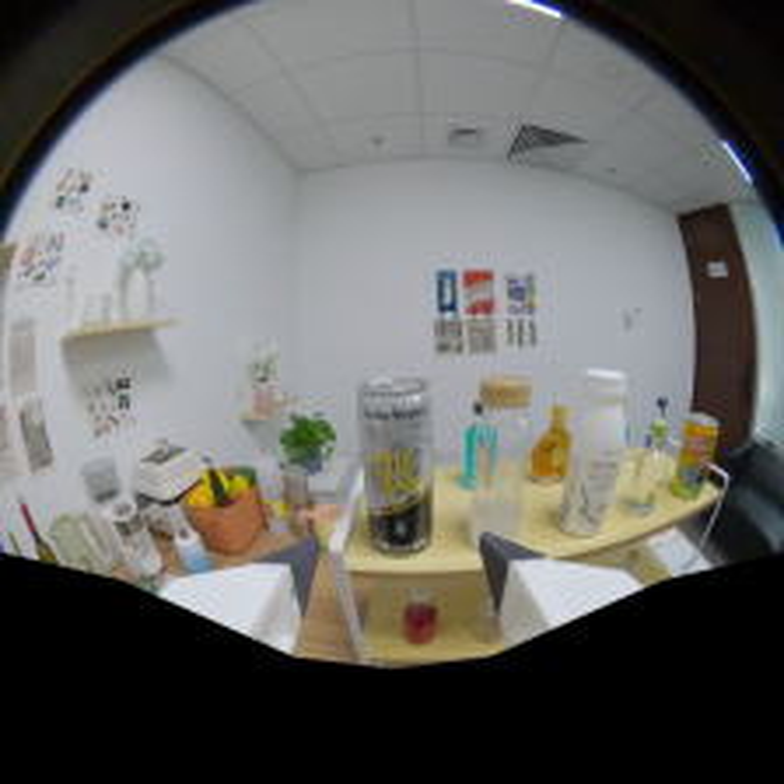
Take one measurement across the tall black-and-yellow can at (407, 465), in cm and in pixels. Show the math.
Real size ≈ 4.8 cm
Endpoints: (365, 465), (432, 465)
Apparent size = 432 - 365 = 67 px
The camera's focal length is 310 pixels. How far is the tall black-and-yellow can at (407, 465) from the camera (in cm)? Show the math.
Distance = focal length · real size / apparent size = 310 · 4.8 / 67 = 22.2 cm
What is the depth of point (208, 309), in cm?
105.7
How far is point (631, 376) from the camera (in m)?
1.887
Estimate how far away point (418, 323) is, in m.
1.977
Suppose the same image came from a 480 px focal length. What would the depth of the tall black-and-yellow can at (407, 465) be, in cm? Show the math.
Distance = focal length · real size / apparent size = 480 · 4.8 / 67 = 34.4 cm
